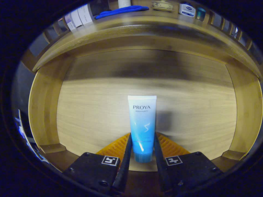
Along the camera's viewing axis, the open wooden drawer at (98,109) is 15.4 cm out.
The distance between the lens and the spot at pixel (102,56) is 18.6 cm.
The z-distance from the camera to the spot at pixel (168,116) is 13.0 cm.
